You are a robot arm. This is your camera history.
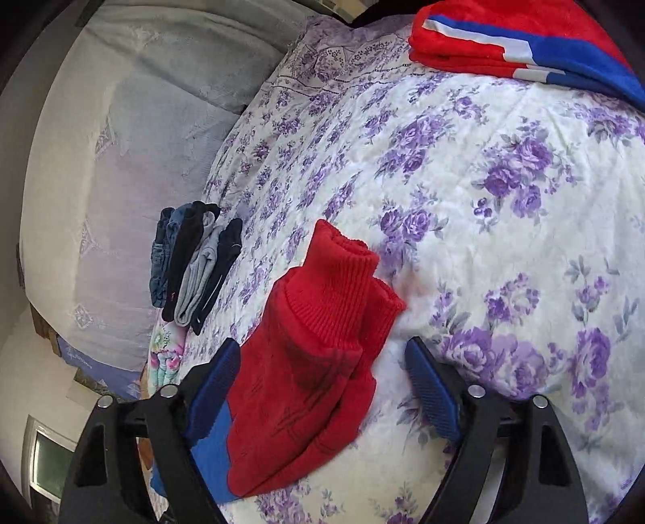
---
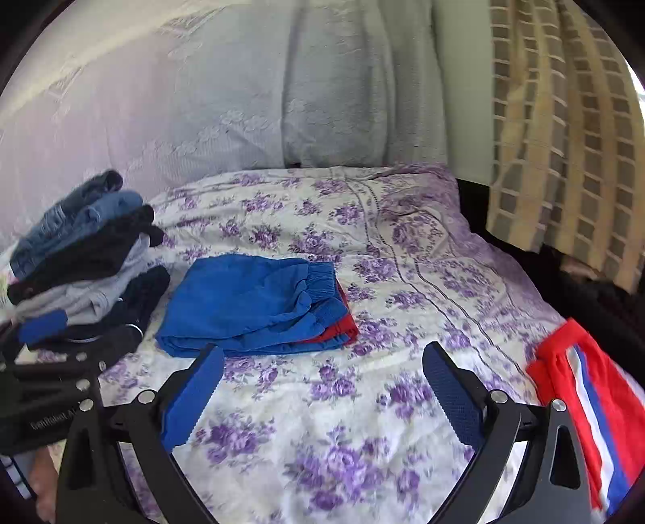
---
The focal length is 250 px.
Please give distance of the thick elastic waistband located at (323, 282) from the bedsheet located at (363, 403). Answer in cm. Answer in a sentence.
The estimated distance from the bedsheet located at (363, 403) to the thick elastic waistband located at (323, 282) is 13.2 cm.
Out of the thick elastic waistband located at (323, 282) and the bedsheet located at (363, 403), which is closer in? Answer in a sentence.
Between the thick elastic waistband located at (323, 282) and the bedsheet located at (363, 403), the lens is nearest to the bedsheet.
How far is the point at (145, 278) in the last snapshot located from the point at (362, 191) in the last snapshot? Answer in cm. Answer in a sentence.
The point at (362, 191) in the last snapshot lies at a distance from the point at (145, 278) in the last snapshot of about 42.5 cm.
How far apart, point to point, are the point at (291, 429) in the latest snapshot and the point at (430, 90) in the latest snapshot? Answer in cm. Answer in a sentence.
The Euclidean distance from the point at (291, 429) in the latest snapshot to the point at (430, 90) in the latest snapshot measures 82.1 cm.
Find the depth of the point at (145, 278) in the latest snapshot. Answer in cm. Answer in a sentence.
The point at (145, 278) in the latest snapshot sits 32.0 cm from the camera.
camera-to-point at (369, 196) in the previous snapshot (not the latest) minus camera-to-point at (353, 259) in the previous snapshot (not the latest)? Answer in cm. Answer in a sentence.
The depth gap between the point at (353, 259) in the previous snapshot (not the latest) and the farther point at (369, 196) in the previous snapshot (not the latest) is 7.7 cm.
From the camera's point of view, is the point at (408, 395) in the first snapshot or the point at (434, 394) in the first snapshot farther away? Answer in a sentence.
Of the two, the point at (434, 394) in the first snapshot and the point at (408, 395) in the first snapshot, the farther is the point at (408, 395) in the first snapshot.
